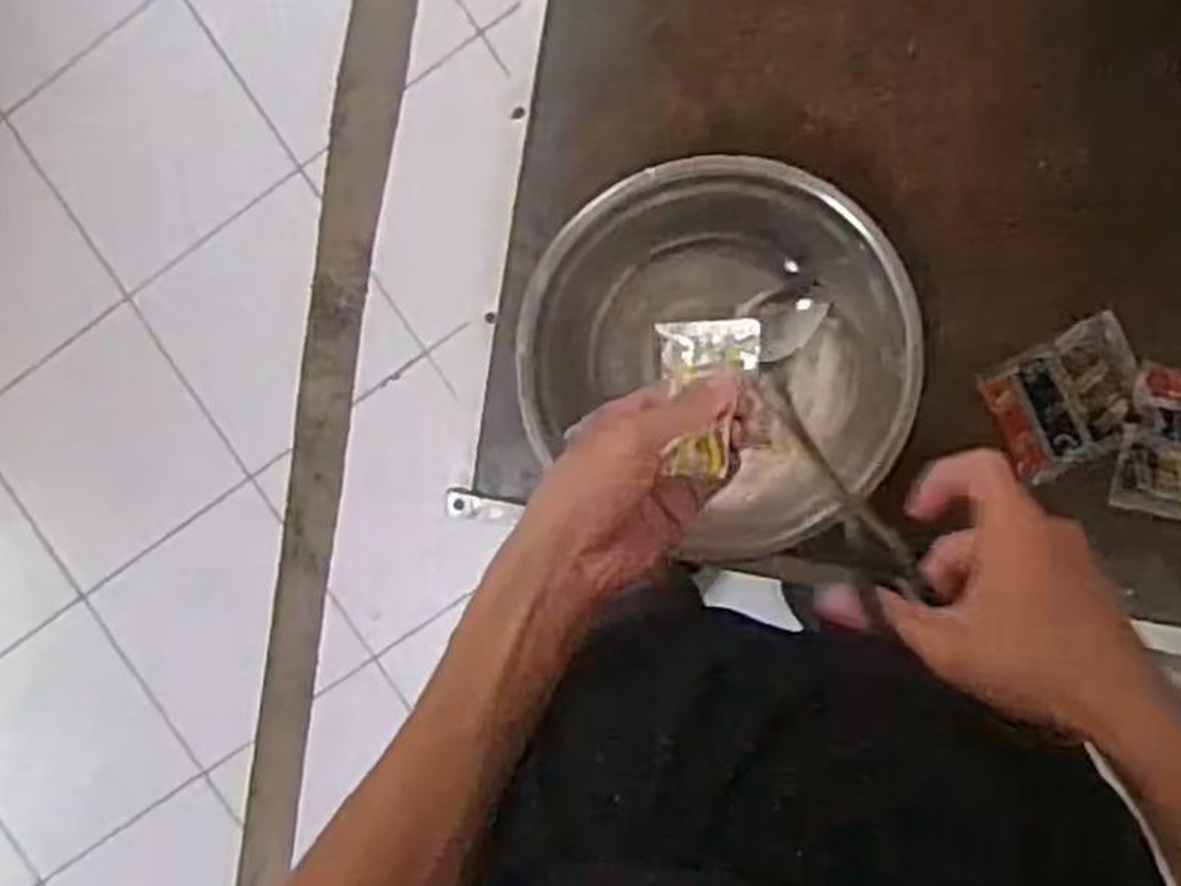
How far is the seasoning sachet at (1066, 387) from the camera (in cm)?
64.9
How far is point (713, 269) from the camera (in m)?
0.60
